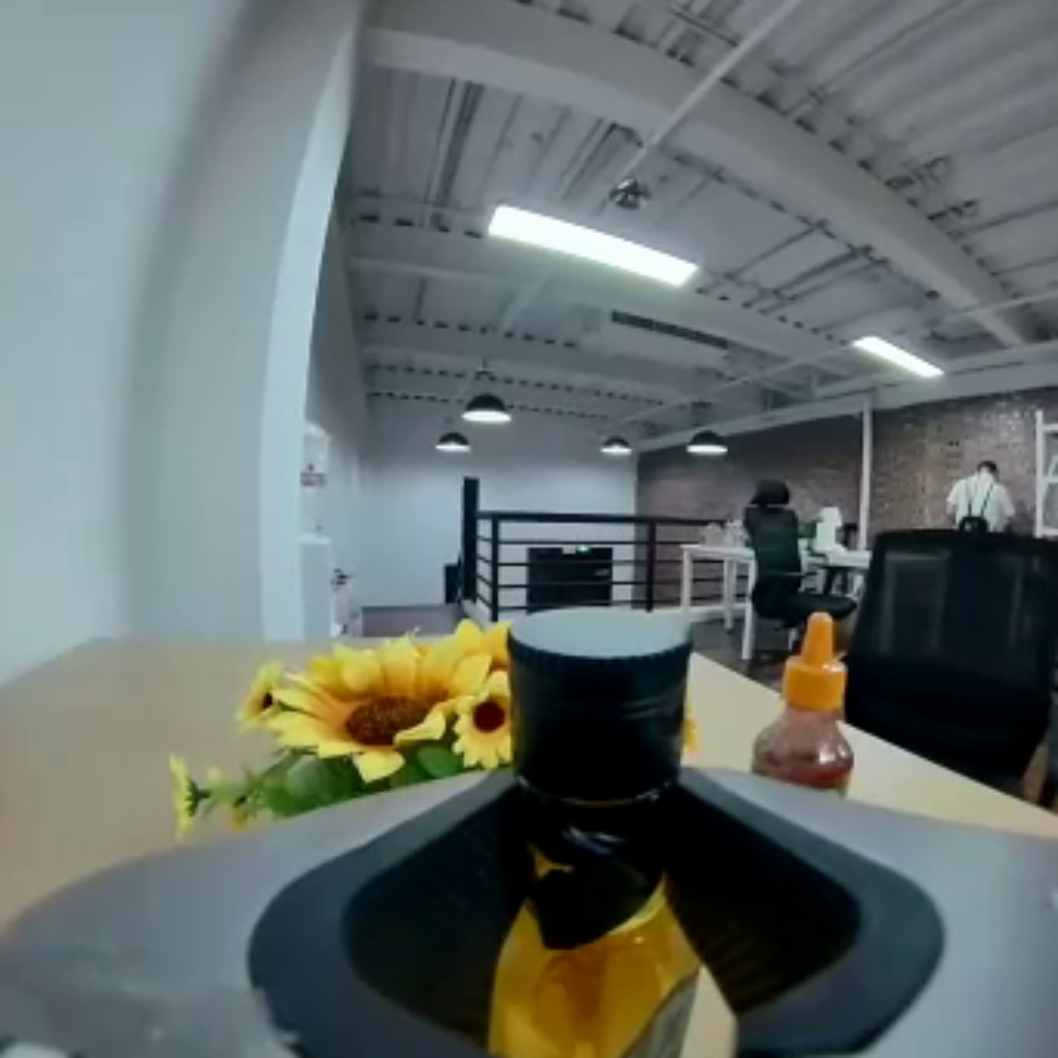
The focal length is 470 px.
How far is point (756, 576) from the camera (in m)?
2.727
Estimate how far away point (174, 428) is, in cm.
82.2
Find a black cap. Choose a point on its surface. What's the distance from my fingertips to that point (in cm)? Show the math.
Where the fingertips would meet: at (604, 744), depth ≈ 11.0 cm
Black cap: at (601, 679), depth ≈ 8.6 cm
Forward = object depth - fingertip depth = 8.6 - 11.0 = -2.4 cm
Right of the fingertips ≈ -0.3 cm
Down from the fingertips ≈ -2.5 cm
Distance = √(forward² + right² + down²) = √((-2.4)² + (-0.3)² + (-2.5)²) = 3.5 cm
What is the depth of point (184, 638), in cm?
84.7
